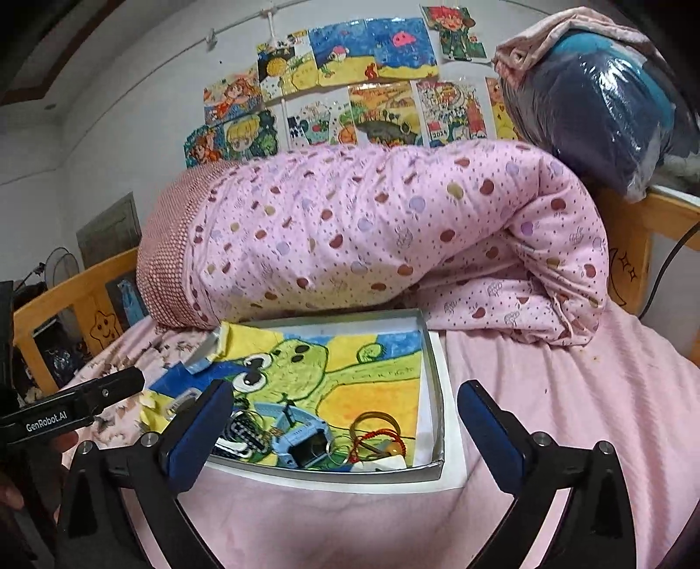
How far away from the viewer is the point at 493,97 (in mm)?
736

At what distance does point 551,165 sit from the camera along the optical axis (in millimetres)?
215

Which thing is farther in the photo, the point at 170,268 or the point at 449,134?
the point at 449,134

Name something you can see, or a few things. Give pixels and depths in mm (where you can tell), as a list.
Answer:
- light blue wristwatch [306,442]: 212 mm
- red cord bracelet [381,440]

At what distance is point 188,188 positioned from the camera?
515 millimetres

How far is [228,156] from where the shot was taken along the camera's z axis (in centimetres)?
98.3

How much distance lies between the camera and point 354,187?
0.360m

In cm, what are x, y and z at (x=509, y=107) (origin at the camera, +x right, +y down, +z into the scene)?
(42.7, -51.4, 45.5)

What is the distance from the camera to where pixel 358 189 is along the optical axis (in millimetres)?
346

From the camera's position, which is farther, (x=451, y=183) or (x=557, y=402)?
(x=451, y=183)

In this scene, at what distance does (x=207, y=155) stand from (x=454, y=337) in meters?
1.248

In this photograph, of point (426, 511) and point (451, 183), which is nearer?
point (426, 511)

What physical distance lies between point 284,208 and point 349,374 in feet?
0.851

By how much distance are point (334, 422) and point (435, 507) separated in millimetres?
141

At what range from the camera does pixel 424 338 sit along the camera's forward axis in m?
0.338

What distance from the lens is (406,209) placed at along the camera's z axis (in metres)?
0.289

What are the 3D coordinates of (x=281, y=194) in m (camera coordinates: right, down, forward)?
(-0.103, -0.180, 0.404)

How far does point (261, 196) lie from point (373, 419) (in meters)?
0.386
